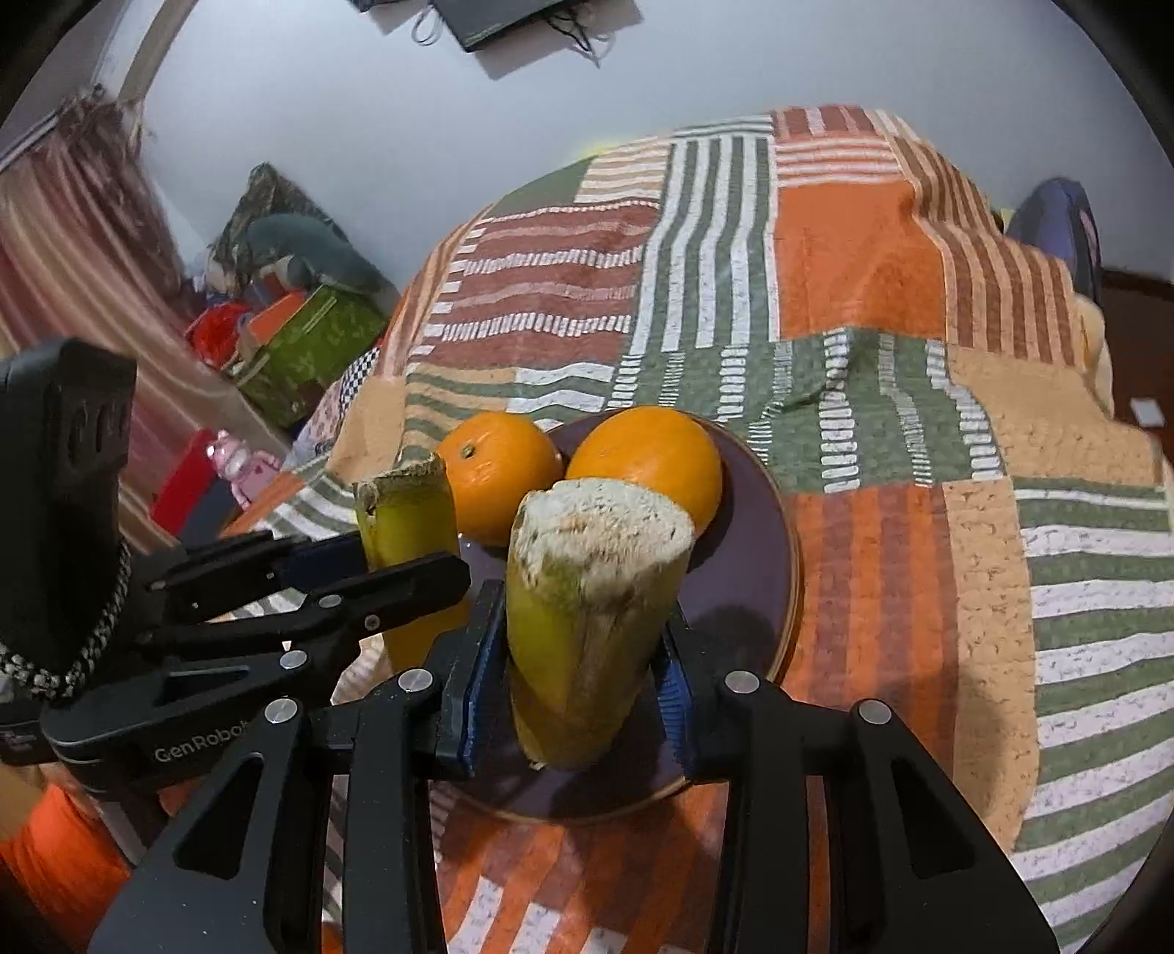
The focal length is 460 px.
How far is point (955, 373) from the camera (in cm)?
18.2
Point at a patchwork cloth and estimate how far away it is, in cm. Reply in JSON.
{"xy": [800, 279], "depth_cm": 22.8}
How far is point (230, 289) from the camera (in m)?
1.18
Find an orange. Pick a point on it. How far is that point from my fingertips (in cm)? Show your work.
Where the fingertips would meet: pixel (577, 611), depth ≈ 12.9 cm
Orange: pixel (658, 448), depth ≈ 15.9 cm
Ahead = object depth - fingertip depth = 15.9 - 12.9 = 3.0 cm
Right of the fingertips ≈ 2.9 cm
Down from the fingertips ≈ -5.0 cm
Straight-line distance = sqrt(ahead^2 + right^2 + down^2) = sqrt(3.0^2 + 2.9^2 + (-5.0)^2) = 6.5 cm
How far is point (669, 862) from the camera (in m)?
0.10
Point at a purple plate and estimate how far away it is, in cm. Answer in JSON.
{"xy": [739, 594], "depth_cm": 14.8}
